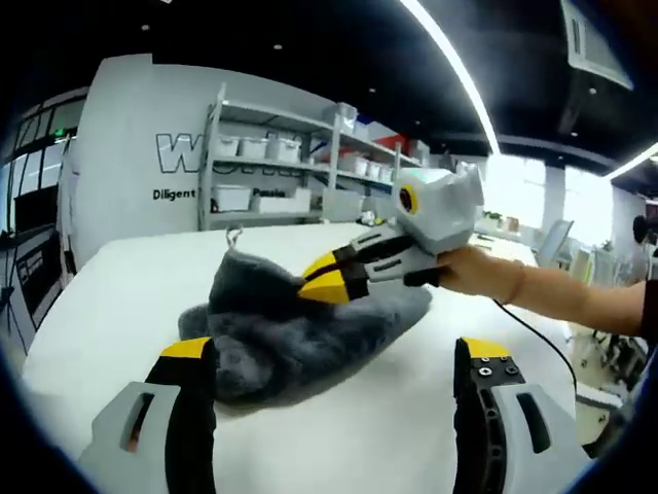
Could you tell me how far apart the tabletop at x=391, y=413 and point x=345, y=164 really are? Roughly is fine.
3.36 meters

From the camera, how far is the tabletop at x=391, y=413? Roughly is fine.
0.15 meters

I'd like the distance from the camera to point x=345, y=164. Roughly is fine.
3.19 meters

